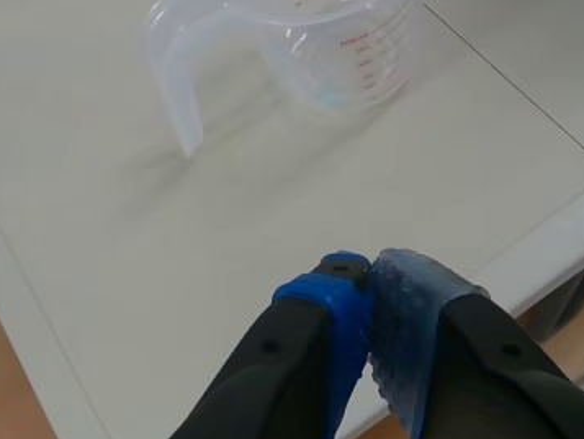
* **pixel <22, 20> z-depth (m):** 0.405
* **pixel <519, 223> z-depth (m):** 0.284
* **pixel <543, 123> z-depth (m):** 0.302
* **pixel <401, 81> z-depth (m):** 0.323
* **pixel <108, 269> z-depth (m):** 0.316
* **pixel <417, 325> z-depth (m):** 0.109
